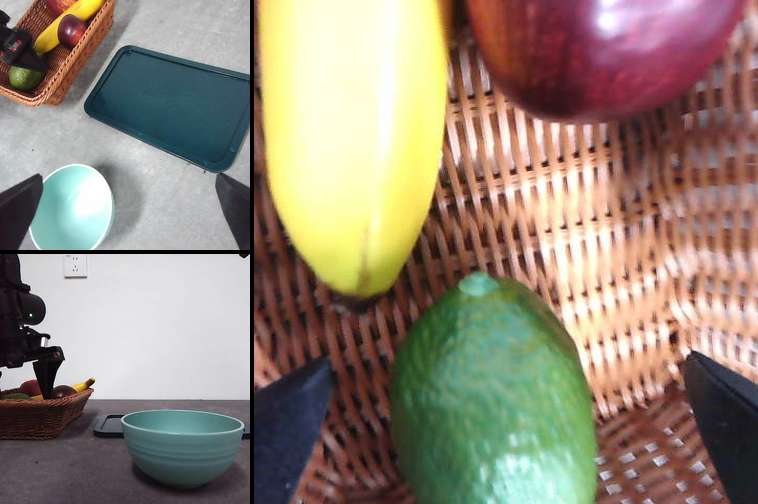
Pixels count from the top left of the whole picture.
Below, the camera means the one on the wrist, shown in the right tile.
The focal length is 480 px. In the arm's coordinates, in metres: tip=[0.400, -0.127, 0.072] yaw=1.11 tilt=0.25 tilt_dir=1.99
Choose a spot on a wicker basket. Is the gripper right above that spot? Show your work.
Wicker basket: pixel (608, 273)
Where the gripper would land: (514, 366)
Gap right in the image: about 0.039 m
Gap up in the image: about 0.015 m
Image right, in the arm's axes = (cos(yaw), sin(yaw)) = (cos(1.11), sin(1.11)) = (0.445, 0.896)
Image up, in the arm's axes = (-sin(yaw), cos(yaw)) = (-0.896, 0.445)
Move = gap right * image right + gap up * image up = 0.039 * (0.445, 0.896) + 0.015 * (-0.896, 0.445) = (0.004, 0.042) m
Goal = tip + move = (0.400, -0.127) + (0.004, 0.042) = (0.404, -0.085) m
Distance to move = sqrt(0.004^2 + 0.042^2) = 0.042 m
Lined up (within 0.02 m)? 0.042 >= 0.02, so no
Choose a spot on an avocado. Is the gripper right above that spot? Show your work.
Avocado: pixel (494, 397)
Where the gripper would land: (514, 366)
Gap right in the image: about -0.007 m
Gap up in the image: about -0.001 m
Image right, in the arm's axes = (cos(yaw), sin(yaw)) = (cos(1.11), sin(1.11)) = (0.445, 0.896)
Image up, in the arm's axes = (-sin(yaw), cos(yaw)) = (-0.896, 0.445)
Move = gap right * image right + gap up * image up = -0.007 * (0.445, 0.896) + (-0.001) * (-0.896, 0.445) = (-0.002, -0.007) m
Goal = tip + move = (0.400, -0.127) + (-0.002, -0.007) = (0.398, -0.134) m
Distance to move = sqrt((-0.002)^2 + (-0.007)^2) = 0.007 m
Lined up (within 0.02 m)? 0.007 < 0.02, so yes
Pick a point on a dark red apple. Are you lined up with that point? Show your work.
Dark red apple: pixel (603, 47)
Where the gripper would land: (514, 366)
Gap right in the image: about 0.015 m
Gap up in the image: about 0.074 m
Image right, in the arm's axes = (cos(yaw), sin(yaw)) = (cos(1.11), sin(1.11)) = (0.445, 0.896)
Image up, in the arm's axes = (-sin(yaw), cos(yaw)) = (-0.896, 0.445)
Move = gap right * image right + gap up * image up = 0.015 * (0.445, 0.896) + 0.074 * (-0.896, 0.445) = (-0.060, 0.046) m
Goal = tip + move = (0.400, -0.127) + (-0.060, 0.046) = (0.340, -0.081) m
Distance to move = sqrt((-0.060)^2 + 0.046^2) = 0.076 m
Lined up (within 0.02 m)? 0.076 >= 0.02, so no
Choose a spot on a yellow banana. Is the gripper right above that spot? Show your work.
Yellow banana: pixel (352, 135)
Where the gripper would land: (514, 366)
Gap right in the image: about -0.037 m
Gap up in the image: about 0.058 m
Image right, in the arm's axes = (cos(yaw), sin(yaw)) = (cos(1.11), sin(1.11)) = (0.445, 0.896)
Image up, in the arm's axes = (-sin(yaw), cos(yaw)) = (-0.896, 0.445)
Move = gap right * image right + gap up * image up = -0.037 * (0.445, 0.896) + 0.058 * (-0.896, 0.445) = (-0.068, -0.007) m
Goal = tip + move = (0.400, -0.127) + (-0.068, -0.007) = (0.332, -0.134) m
Distance to move = sqrt((-0.068)^2 + (-0.007)^2) = 0.068 m
Lined up (within 0.02 m)? 0.068 >= 0.02, so no
